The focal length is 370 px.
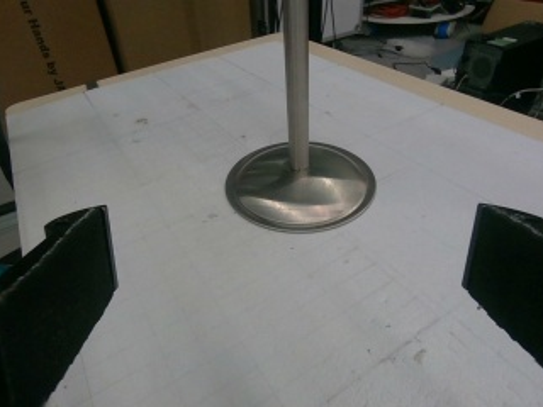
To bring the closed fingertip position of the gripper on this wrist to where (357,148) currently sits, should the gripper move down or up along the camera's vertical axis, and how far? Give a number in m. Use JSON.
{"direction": "up", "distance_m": 0.068}

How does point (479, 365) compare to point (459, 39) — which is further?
point (459, 39)

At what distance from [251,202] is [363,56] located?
2.44 metres

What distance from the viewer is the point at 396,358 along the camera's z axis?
9.08 inches

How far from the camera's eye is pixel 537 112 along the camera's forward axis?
5.410ft

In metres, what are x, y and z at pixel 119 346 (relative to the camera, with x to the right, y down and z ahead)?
(-0.102, 0.097, 0.242)

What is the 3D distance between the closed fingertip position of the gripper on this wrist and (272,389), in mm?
149

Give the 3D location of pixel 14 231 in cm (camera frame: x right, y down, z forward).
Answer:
(-94.9, 10.4, 129.9)

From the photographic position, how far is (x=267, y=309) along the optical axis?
26.1cm

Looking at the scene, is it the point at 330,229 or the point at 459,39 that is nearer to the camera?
the point at 330,229

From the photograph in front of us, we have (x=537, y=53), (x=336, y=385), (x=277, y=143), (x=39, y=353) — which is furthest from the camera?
(x=537, y=53)

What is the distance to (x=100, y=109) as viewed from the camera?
53.7cm

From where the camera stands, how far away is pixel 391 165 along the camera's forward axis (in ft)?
1.27

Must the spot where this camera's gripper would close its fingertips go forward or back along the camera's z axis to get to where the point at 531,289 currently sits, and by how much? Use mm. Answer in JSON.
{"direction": "back", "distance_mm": 41}

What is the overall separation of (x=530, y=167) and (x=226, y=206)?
0.30m

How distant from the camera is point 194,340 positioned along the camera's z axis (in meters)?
0.24

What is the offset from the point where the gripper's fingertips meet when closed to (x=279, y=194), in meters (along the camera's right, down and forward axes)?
(0.005, -0.015, 0.237)

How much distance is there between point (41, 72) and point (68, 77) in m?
0.11

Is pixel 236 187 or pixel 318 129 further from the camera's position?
pixel 318 129

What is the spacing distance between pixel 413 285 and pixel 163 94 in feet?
1.51

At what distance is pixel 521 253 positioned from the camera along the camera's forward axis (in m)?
0.07

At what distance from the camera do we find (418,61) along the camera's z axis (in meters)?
2.37

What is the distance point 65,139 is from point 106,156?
3.55 inches

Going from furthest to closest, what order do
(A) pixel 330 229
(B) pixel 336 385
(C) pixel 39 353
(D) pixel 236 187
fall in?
(D) pixel 236 187 > (A) pixel 330 229 > (B) pixel 336 385 > (C) pixel 39 353

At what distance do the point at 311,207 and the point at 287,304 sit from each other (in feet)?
0.33

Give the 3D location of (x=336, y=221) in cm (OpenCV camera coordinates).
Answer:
(5.5, 1.5, 32.1)

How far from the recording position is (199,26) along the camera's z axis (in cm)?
177.2
